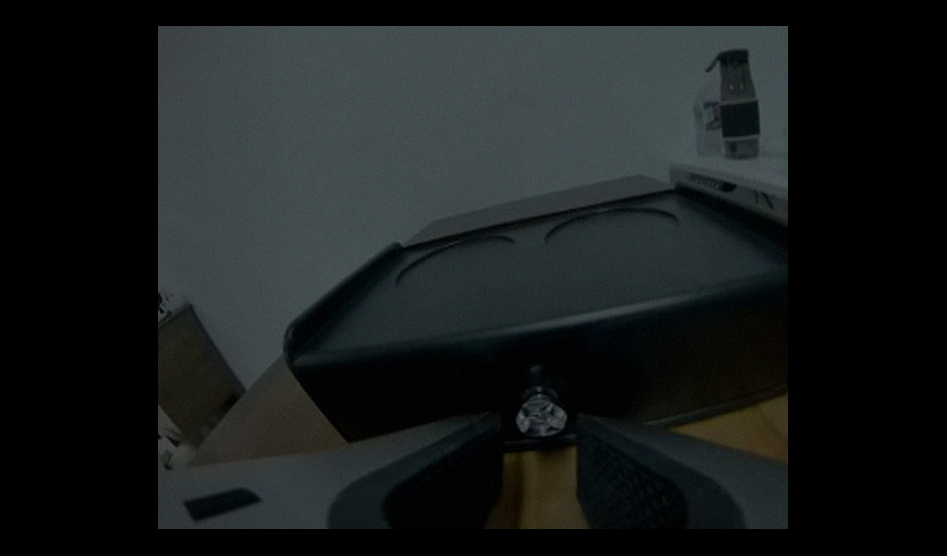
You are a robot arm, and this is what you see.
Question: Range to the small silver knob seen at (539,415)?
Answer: 108 millimetres

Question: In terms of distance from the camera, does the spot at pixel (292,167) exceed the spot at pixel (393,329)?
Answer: yes

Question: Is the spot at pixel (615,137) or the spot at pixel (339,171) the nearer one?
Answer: the spot at pixel (615,137)

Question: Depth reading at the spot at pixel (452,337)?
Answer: 112 millimetres

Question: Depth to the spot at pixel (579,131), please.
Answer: 649 millimetres

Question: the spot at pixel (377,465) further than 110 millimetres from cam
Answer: no

